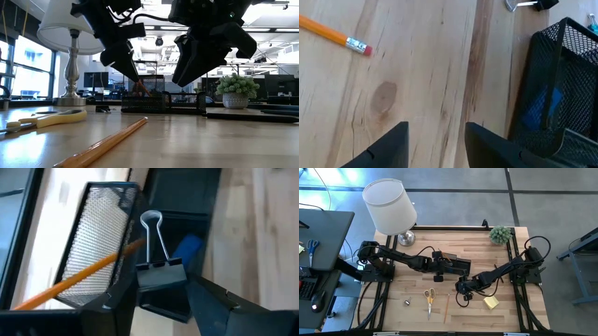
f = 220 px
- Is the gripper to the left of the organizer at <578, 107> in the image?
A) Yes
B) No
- A
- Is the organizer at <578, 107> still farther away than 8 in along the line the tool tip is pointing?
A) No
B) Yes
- A
